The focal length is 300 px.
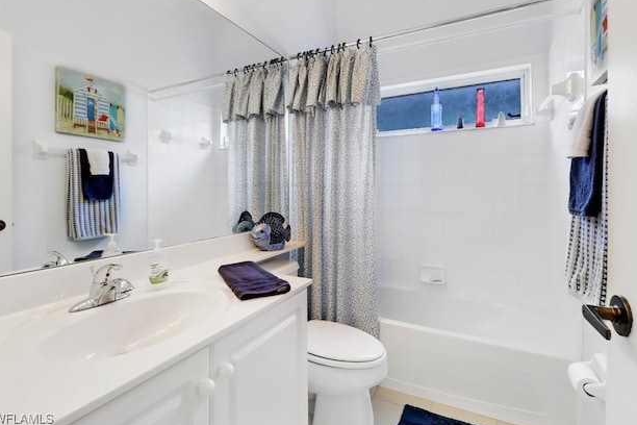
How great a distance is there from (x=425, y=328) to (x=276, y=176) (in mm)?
1284

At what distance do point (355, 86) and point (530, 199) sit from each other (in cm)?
138

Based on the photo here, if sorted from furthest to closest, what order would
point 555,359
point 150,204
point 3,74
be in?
1. point 555,359
2. point 150,204
3. point 3,74

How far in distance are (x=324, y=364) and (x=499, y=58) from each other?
2208 mm

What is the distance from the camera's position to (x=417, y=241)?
91.1 inches

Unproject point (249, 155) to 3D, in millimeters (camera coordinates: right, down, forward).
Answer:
(-422, -346, 1796)

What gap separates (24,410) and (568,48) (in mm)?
2338

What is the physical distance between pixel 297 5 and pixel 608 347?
2.36 meters

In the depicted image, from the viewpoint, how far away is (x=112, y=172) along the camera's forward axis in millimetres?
1072

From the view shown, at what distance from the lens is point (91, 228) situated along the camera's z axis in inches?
39.9

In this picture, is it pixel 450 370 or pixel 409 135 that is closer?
pixel 450 370

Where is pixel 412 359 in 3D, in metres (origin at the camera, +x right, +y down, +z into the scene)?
(0.55, 0.86, 1.76)

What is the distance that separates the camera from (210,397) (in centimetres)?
73

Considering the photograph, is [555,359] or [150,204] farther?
[555,359]

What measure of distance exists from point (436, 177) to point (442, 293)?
34.1 inches

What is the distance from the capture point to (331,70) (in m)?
1.74

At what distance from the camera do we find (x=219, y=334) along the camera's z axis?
0.73m

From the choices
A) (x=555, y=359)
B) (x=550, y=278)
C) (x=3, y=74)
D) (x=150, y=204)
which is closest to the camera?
(x=3, y=74)

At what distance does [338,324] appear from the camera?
170 cm

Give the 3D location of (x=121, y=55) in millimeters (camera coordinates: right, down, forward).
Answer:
(-731, -581, 1082)

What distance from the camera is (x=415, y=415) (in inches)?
64.3

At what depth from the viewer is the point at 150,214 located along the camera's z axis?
1.21 metres

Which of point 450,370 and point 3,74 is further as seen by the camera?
point 450,370
